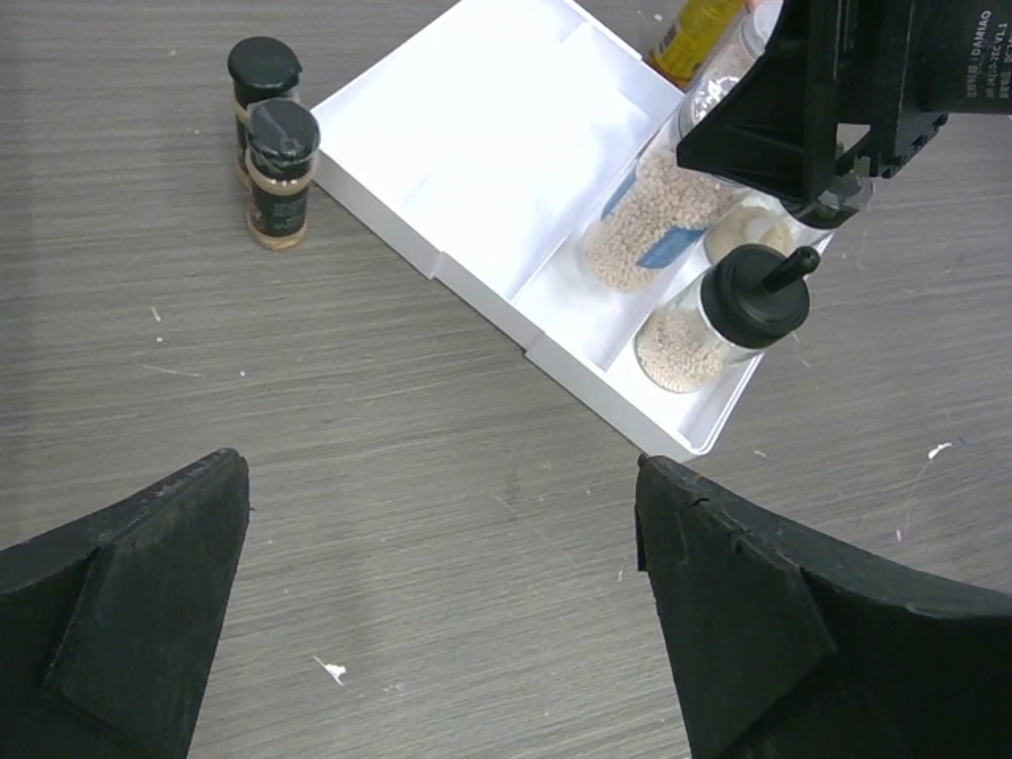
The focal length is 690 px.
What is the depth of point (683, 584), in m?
0.118
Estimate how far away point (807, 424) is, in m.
0.522
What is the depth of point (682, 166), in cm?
34.0
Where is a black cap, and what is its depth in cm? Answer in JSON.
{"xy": [751, 293], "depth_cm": 40.3}
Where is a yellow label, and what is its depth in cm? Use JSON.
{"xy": [687, 43], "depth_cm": 56.6}
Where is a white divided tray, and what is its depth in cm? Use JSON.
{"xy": [487, 133], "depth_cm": 54.1}
